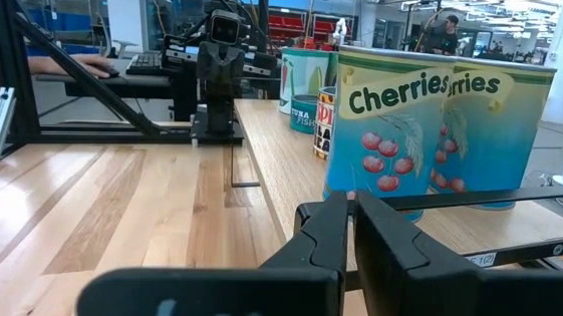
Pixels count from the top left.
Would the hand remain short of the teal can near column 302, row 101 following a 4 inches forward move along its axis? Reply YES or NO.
YES.
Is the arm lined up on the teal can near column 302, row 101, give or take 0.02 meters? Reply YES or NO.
NO.
